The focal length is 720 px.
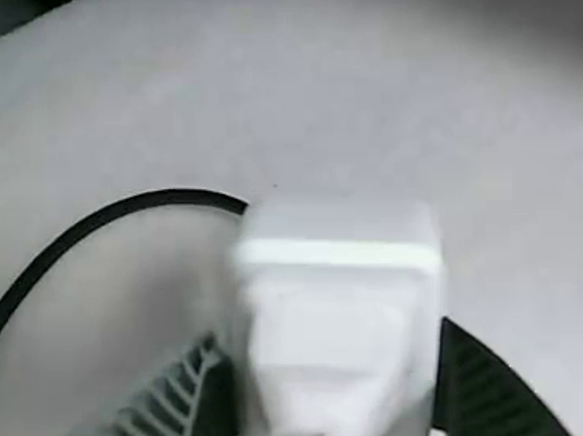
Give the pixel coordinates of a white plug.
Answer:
(334,284)

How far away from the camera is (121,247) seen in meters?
0.201

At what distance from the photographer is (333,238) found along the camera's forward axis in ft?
0.368

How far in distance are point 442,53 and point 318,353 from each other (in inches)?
4.68

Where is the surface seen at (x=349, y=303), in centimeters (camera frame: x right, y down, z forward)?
(0.9, 1.3, 10.8)

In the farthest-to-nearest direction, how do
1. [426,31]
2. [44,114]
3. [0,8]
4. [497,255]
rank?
[0,8], [44,114], [426,31], [497,255]

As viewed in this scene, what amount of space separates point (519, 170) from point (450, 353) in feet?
0.254

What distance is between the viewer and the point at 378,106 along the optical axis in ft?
0.642

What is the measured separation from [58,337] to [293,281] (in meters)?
0.109

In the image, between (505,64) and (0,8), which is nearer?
(505,64)

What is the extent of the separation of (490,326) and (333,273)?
0.073 metres

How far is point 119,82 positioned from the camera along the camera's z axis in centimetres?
22.1

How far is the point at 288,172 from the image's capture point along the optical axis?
19.6cm

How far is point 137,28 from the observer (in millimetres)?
227

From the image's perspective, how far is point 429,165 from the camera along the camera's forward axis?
186mm

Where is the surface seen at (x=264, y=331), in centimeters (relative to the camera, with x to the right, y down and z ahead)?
(-0.4, 1.7, 10.6)

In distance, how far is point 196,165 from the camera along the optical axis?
0.669 feet

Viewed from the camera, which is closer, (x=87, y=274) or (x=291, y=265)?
(x=291, y=265)
